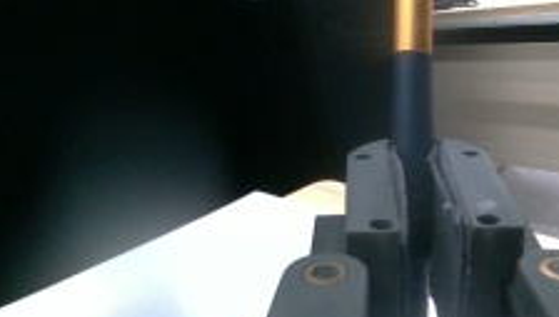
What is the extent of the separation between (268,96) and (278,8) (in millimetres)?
266

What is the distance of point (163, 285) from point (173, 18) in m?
0.999

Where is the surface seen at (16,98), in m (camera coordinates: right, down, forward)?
(-0.499, -0.116, 1.133)

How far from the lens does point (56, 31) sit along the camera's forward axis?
1.184 meters

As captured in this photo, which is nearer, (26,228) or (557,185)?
(26,228)

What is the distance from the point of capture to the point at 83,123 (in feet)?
3.979

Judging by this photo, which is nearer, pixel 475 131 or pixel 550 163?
pixel 550 163

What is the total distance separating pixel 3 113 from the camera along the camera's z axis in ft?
3.669

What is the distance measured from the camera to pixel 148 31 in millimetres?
1334

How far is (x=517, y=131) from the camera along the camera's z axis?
1.553 m

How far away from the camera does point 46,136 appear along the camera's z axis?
1.163m

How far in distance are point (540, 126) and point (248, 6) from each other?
91.3cm

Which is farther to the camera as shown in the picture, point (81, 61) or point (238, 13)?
point (238, 13)

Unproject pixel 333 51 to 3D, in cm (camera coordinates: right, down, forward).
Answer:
(15.8, -30.9, 155.3)

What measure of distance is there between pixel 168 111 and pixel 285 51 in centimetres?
41.7

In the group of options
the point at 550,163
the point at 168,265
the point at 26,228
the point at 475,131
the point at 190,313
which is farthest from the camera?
the point at 475,131

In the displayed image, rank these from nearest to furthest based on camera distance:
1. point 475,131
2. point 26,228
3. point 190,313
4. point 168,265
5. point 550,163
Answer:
point 190,313, point 168,265, point 26,228, point 550,163, point 475,131

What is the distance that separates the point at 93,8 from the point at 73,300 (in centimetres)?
87.1

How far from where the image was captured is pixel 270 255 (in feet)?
1.687

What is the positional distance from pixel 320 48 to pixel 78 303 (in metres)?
1.178

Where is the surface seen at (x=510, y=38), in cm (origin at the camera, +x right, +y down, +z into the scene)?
(48.9, -25.5, 108.8)

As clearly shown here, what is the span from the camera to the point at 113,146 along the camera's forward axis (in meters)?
1.250

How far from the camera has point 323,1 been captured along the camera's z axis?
1.539 meters
